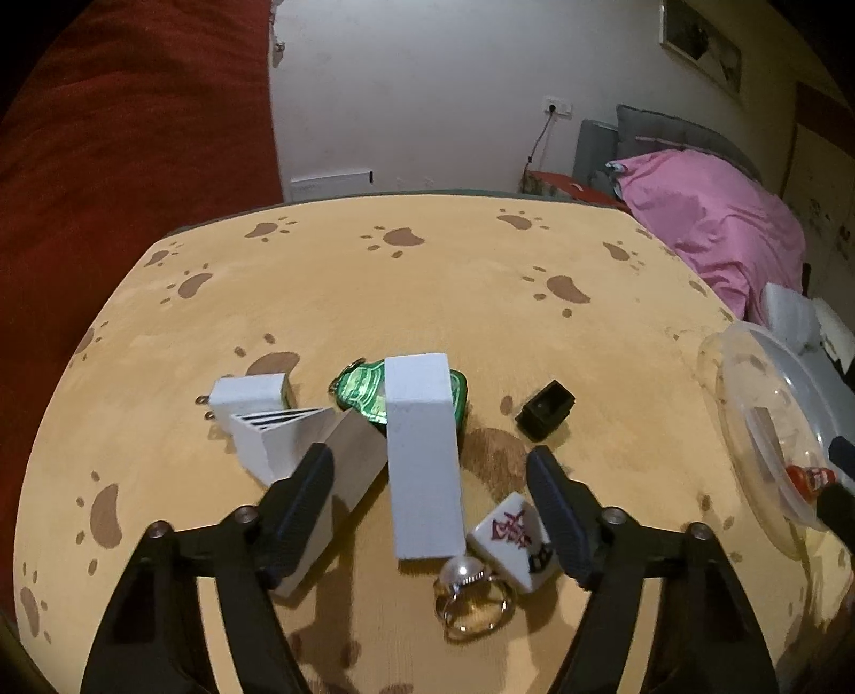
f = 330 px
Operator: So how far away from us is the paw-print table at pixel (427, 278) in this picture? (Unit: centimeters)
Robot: 26.8 centimeters
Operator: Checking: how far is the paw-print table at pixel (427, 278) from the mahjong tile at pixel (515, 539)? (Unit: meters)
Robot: 0.210 meters
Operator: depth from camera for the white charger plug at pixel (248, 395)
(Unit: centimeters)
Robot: 14.7 centimeters
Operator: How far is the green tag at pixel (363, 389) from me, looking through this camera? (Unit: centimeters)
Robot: 16.6 centimeters
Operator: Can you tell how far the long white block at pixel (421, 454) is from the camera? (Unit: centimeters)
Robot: 13.4 centimeters
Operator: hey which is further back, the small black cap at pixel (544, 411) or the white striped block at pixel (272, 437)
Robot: the small black cap
